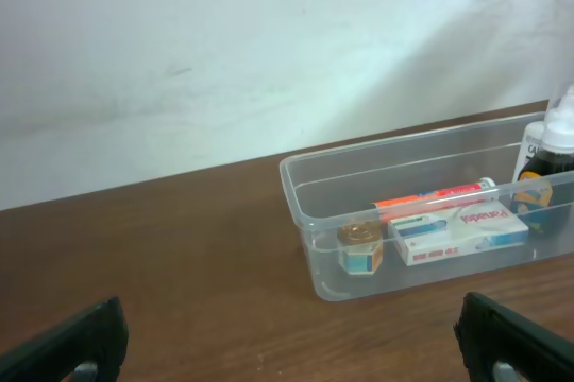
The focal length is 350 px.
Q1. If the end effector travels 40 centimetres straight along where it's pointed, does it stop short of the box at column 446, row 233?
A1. nope

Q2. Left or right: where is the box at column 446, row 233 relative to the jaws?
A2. right

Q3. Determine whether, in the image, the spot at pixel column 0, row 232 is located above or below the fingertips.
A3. above

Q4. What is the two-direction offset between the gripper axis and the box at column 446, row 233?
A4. right by 13.1 centimetres, down by 9.2 centimetres

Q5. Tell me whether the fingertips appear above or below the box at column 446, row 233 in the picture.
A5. below

